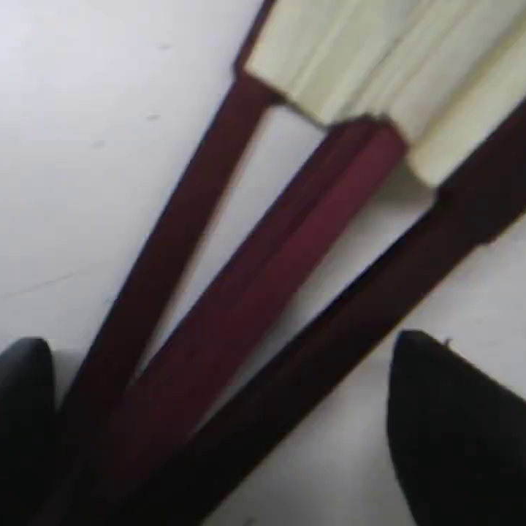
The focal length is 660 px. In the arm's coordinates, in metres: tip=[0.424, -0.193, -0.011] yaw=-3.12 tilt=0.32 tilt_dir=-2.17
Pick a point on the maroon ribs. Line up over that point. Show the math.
Maroon ribs: at (262, 278)
Going straight down, the gripper lands at: (209, 366)
Gap right in the picture ≈ 0.011 m
Gap up in the picture ≈ 0.018 m
Picture right, in the arm's axes = (cos(yaw), sin(yaw)) = (cos(-3.12), sin(-3.12)) = (-1.000, -0.022)
Picture up, in the arm's axes = (-sin(yaw), cos(yaw)) = (0.022, -1.000)
Move = gap right · picture right + gap up · picture up = 0.011 · (-1.000, -0.022) + 0.018 · (0.022, -1.000) = (-0.011, -0.018) m
Goal = tip + move = (0.424, -0.193) + (-0.011, -0.018) = (0.413, -0.211) m
Length of the move = √((-0.011)² + (-0.018)²) = 0.021 m
Already lined up (within 0.02 m)? 0.021 ≥ 0.02, so no
